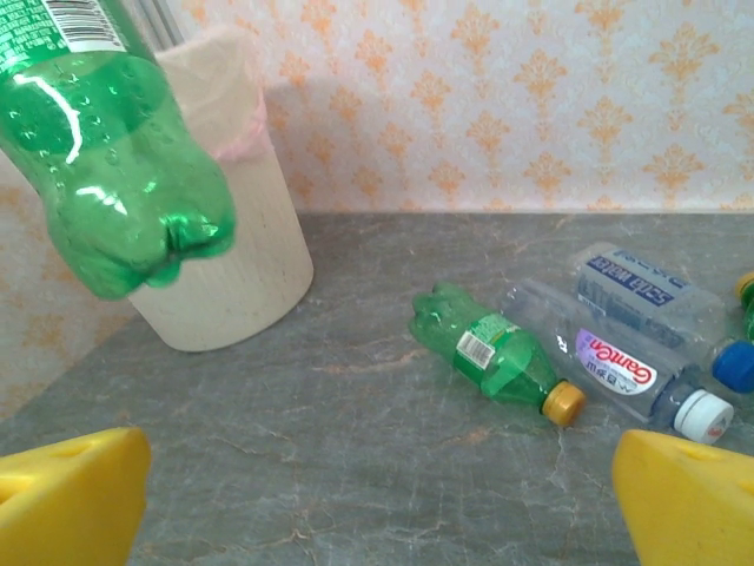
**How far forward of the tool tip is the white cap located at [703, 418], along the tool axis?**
about 14.4 centimeters

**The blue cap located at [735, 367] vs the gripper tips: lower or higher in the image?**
higher

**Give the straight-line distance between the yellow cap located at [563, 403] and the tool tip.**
about 26.7 centimeters

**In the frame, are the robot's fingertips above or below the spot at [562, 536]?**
above

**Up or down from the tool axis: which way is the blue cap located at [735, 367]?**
down

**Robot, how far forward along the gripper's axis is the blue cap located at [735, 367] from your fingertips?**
about 17.6 centimeters

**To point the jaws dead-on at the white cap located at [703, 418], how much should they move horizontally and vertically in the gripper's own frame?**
right by 19.5 centimeters, down by 12.5 centimeters

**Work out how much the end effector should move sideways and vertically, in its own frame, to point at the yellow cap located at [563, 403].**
right by 12.7 centimeters, down by 14.7 centimeters

